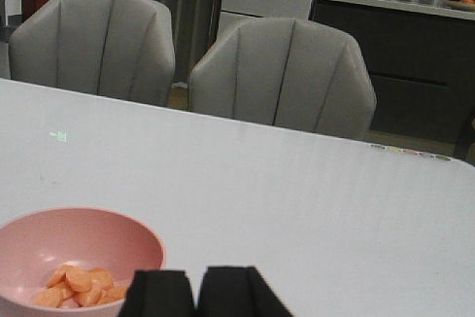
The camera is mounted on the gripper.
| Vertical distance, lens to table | 10.2 inches |
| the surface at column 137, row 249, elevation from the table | 1.5 inches |
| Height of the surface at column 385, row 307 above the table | 0.0 inches |
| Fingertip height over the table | 7.3 inches |
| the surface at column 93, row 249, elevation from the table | 1.0 inches |
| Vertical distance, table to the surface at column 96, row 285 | 0.6 inches |
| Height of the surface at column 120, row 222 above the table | 2.0 inches |
